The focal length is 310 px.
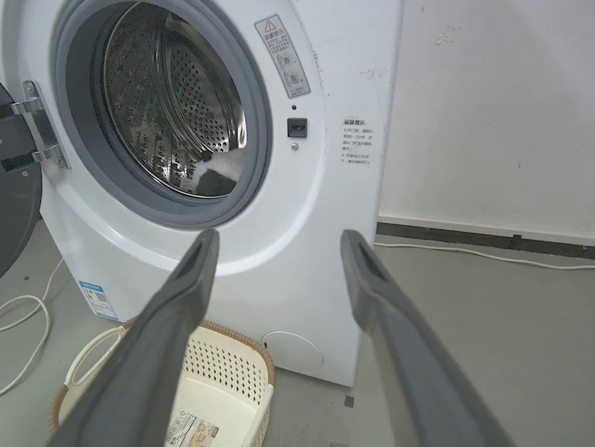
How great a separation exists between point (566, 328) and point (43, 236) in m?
1.57

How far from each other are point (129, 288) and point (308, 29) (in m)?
0.56

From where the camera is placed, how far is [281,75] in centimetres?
32.0

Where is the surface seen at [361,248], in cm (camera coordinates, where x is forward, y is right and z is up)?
(10.2, 2.1, -0.8)

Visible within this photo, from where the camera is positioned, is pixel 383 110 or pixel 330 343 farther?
pixel 330 343

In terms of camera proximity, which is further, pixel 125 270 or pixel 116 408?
pixel 125 270

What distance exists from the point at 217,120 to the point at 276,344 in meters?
0.50

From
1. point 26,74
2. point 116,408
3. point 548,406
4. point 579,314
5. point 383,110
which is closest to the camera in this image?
point 116,408

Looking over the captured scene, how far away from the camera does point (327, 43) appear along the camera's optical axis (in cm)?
27.8

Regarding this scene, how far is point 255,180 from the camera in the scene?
0.39 metres

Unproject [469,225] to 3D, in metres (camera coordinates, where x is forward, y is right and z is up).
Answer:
(0.892, 0.484, -0.004)

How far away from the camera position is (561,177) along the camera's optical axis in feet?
2.54

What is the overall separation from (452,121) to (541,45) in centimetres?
21.9

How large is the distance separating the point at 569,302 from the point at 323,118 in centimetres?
78.9

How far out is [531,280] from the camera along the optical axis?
79.7 cm

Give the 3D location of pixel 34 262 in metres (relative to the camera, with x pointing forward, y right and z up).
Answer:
(0.906, -0.864, -0.128)

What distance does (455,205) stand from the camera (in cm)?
88.1

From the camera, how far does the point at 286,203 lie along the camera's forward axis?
40.1cm

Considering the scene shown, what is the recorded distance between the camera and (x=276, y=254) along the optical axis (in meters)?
0.43

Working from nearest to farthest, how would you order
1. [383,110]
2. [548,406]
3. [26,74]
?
[383,110], [26,74], [548,406]

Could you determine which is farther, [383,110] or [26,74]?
[26,74]

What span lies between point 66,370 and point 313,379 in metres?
0.53

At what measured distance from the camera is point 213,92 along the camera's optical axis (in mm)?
657
